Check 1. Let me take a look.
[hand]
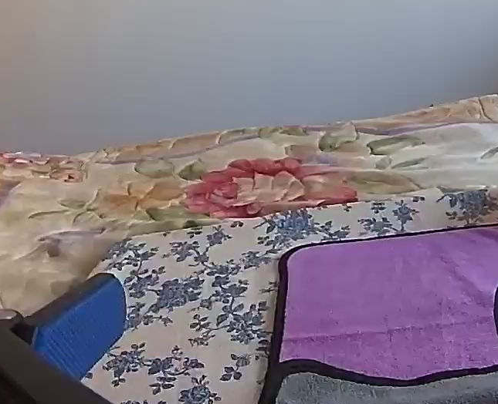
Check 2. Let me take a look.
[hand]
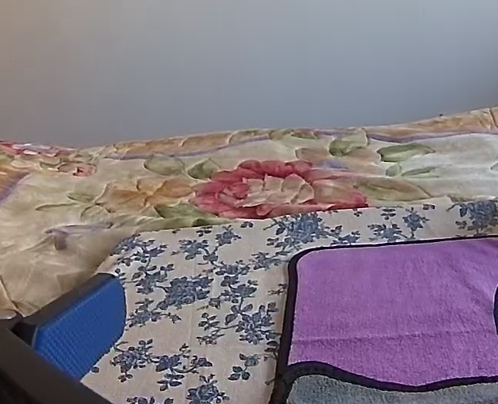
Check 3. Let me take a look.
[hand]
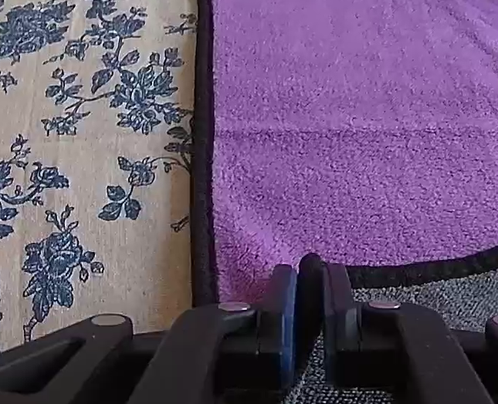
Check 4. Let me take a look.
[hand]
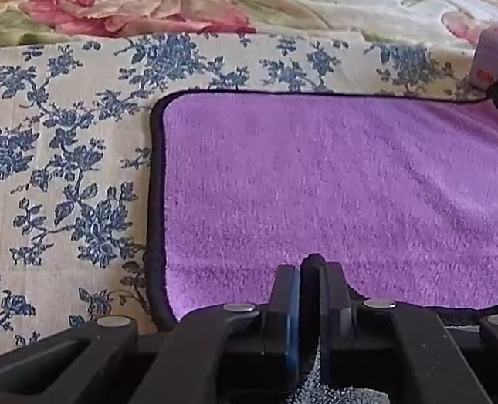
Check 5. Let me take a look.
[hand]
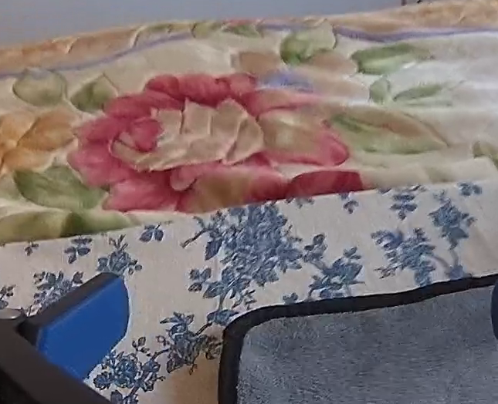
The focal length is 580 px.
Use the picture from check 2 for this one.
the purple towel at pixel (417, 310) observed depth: 1.5 feet
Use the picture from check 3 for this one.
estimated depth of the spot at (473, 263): 0.6 feet
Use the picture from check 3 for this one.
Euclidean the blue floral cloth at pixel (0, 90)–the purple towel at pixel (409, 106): 0.7 feet
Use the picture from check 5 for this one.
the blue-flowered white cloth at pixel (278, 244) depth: 1.2 feet
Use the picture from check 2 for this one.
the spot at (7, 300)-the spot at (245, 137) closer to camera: the spot at (7, 300)
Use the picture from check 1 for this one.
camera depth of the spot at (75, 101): 6.1 feet
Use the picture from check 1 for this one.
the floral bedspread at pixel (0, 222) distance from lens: 2.6 feet
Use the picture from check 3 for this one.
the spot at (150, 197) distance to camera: 0.7 feet
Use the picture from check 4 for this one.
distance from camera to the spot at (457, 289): 0.9 feet
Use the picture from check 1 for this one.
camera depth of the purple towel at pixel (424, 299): 1.6 feet
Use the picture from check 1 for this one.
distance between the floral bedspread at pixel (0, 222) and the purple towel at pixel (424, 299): 2.0 feet
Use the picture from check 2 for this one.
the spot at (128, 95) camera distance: 6.1 feet
